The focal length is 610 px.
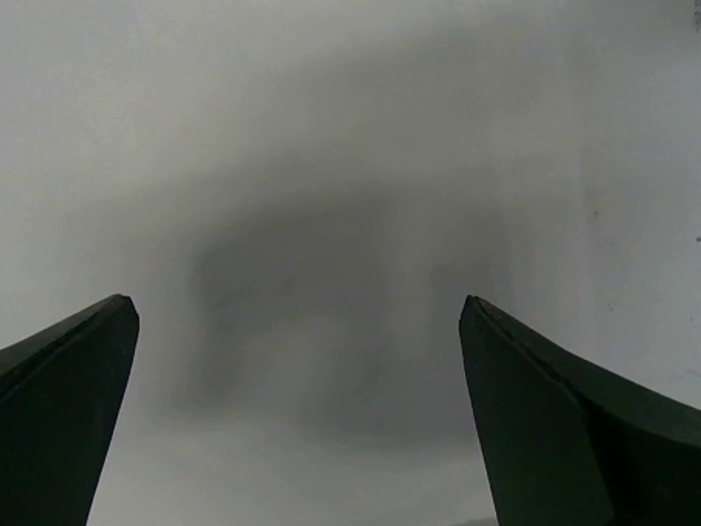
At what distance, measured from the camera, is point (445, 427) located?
0.674ft

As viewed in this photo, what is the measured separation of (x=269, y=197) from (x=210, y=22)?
0.050m

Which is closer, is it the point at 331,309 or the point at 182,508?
the point at 331,309

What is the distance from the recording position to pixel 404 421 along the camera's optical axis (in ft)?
0.669

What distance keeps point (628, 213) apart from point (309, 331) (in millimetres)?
102

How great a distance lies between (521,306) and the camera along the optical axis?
19.2 centimetres

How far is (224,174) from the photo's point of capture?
171 mm

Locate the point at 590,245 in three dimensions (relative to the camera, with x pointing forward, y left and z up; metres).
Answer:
(0.186, -0.072, 0.005)

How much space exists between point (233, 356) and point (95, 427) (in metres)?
0.071

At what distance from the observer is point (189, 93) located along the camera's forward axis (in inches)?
6.42

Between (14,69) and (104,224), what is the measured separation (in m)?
0.048

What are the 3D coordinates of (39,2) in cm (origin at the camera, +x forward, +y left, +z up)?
(15.3, 8.2, 6.8)

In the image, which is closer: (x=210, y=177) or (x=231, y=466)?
(x=210, y=177)

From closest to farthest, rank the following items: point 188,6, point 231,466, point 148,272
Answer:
point 188,6
point 148,272
point 231,466

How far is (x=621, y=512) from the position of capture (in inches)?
2.90

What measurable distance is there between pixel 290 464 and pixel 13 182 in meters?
0.125

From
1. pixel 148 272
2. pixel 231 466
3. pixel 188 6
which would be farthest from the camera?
pixel 231 466

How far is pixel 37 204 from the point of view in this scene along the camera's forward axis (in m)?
0.171

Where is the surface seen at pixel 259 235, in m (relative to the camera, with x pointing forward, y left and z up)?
(0.178, 0.027, 0.008)

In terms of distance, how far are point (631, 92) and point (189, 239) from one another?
0.132m

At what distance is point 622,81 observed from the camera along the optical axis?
0.169 m

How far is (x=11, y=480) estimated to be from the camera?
0.090m

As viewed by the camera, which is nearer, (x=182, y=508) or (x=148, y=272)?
(x=148, y=272)
